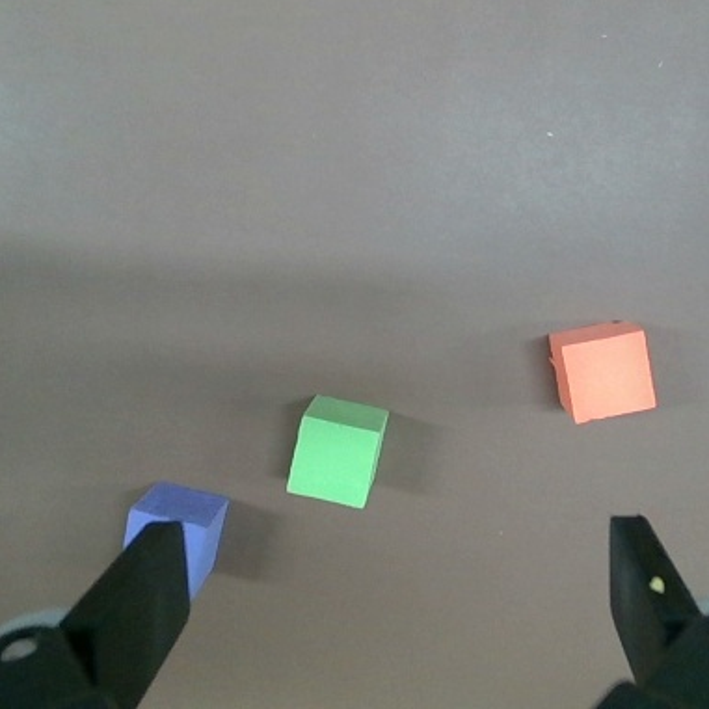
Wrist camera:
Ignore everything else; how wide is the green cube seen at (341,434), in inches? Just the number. 2
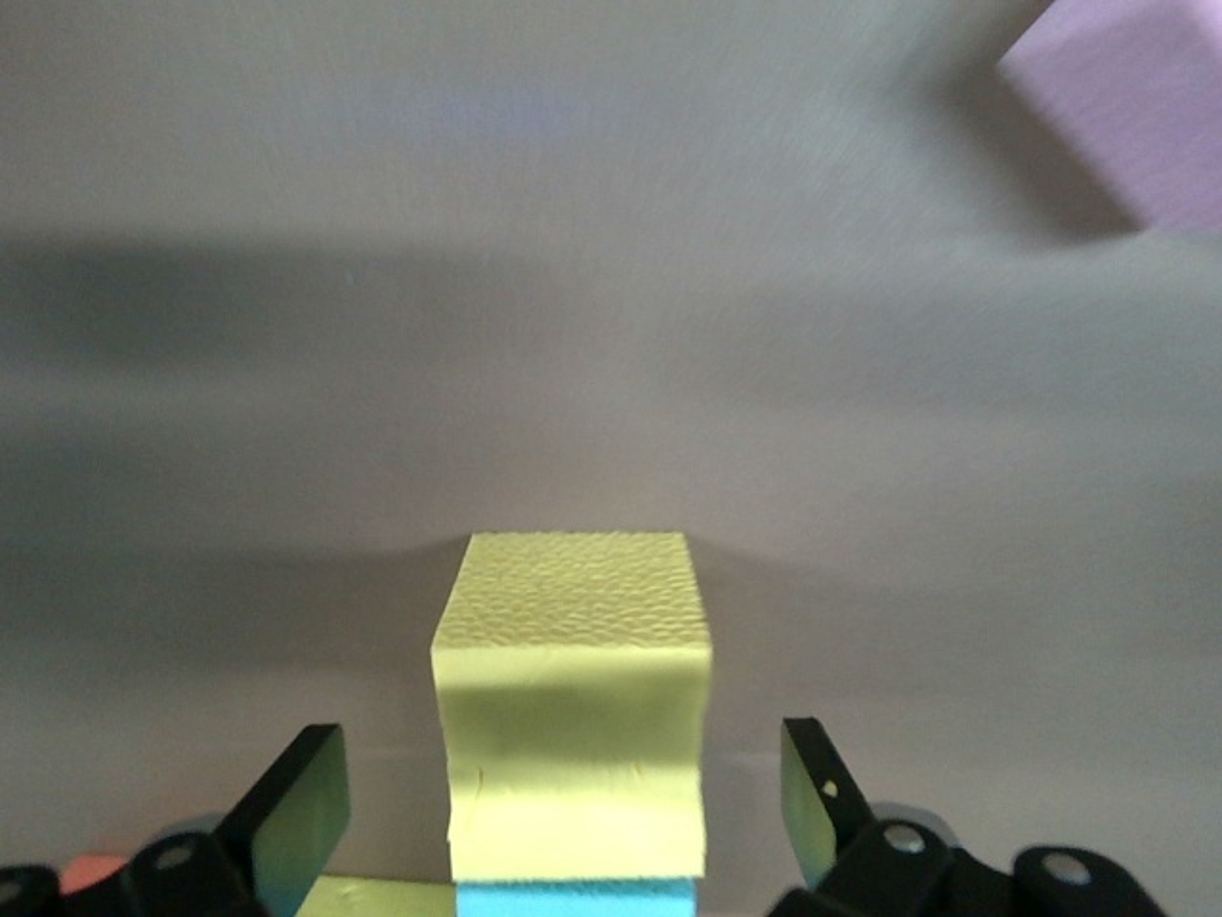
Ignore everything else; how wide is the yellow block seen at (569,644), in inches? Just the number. 2
